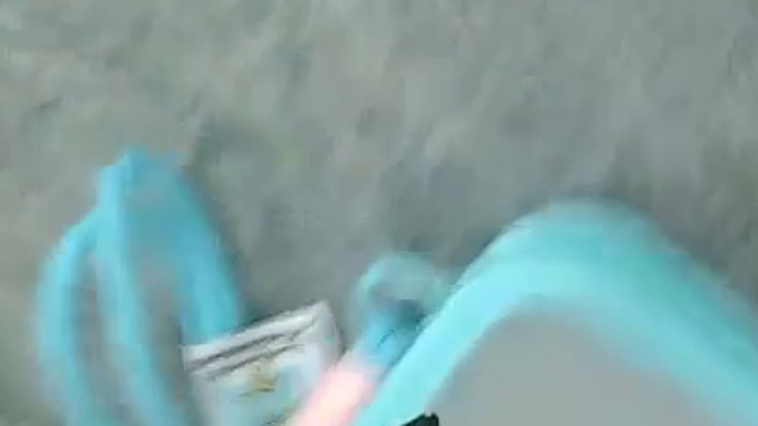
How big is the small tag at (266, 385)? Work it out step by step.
True span ~ 3.1 cm
Opposite edges: (199, 408), (331, 364)
Span in pixels = sqrt((331 - 199)**2 + (408 - 364)**2) = 139 px
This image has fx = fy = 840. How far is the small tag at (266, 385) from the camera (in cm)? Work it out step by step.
Distance = focal length * true span / span in pixels = 840 * 3.1 / 139 = 18.7 cm
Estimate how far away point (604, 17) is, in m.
0.161
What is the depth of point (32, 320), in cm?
17.7
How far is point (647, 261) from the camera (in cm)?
17.4
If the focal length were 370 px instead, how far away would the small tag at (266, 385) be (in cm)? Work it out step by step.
Distance = focal length * true span / span in pixels = 370 * 3.1 / 139 = 8.3 cm
